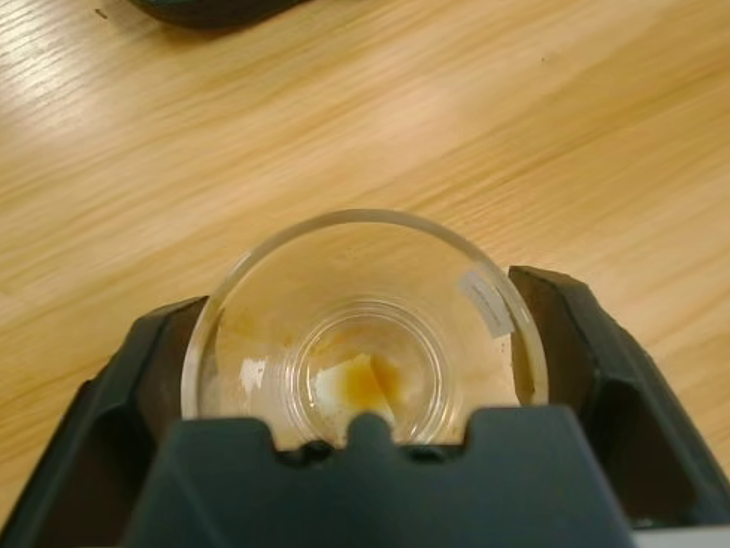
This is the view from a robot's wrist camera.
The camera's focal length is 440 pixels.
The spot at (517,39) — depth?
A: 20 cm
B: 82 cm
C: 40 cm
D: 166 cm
A
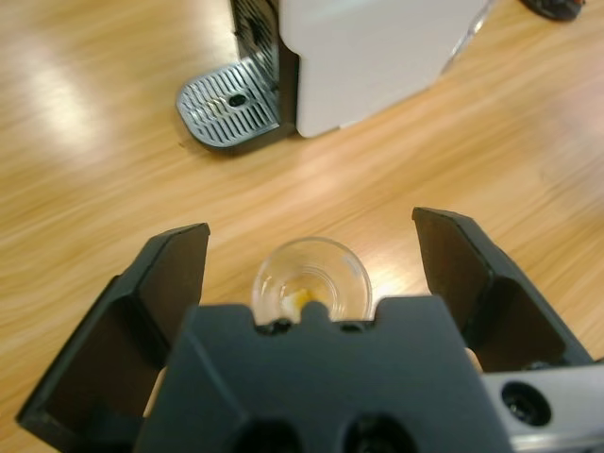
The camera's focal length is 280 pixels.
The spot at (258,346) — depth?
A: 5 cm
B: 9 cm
A
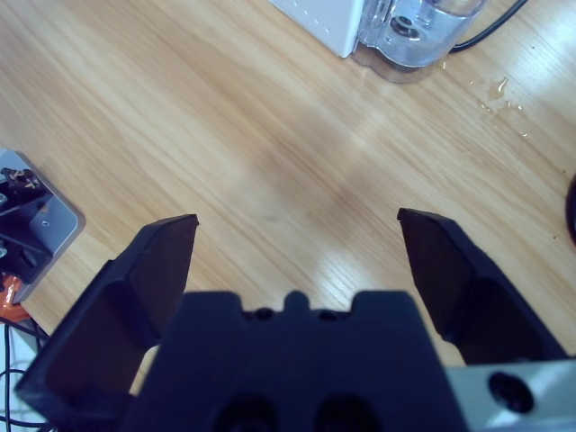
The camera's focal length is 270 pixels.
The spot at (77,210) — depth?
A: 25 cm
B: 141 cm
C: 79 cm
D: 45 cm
A
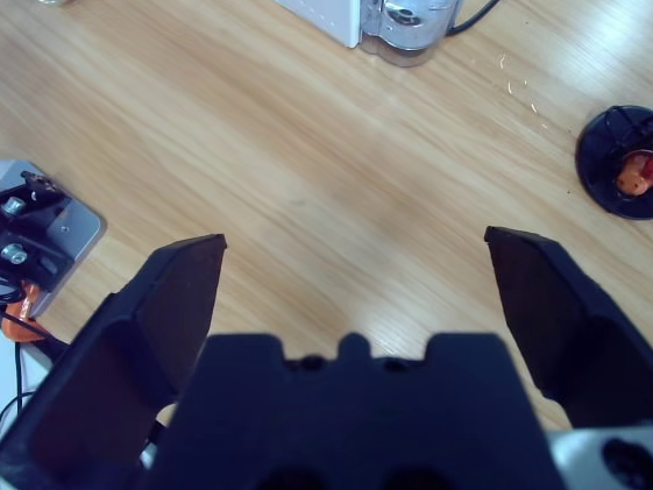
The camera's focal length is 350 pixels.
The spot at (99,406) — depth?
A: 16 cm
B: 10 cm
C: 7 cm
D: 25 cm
C
